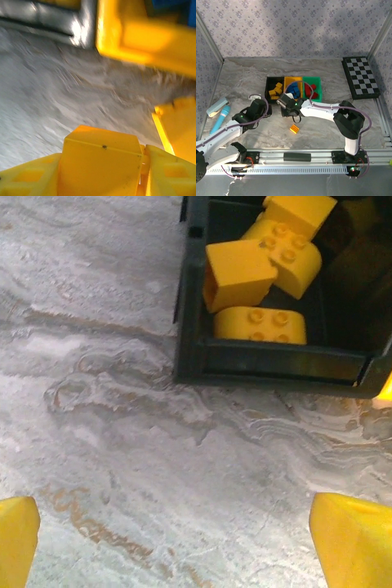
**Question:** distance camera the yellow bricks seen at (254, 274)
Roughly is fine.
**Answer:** 20 cm

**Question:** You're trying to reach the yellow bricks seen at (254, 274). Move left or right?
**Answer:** right

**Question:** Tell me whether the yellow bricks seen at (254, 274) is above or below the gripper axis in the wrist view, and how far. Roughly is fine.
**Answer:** 5 cm up

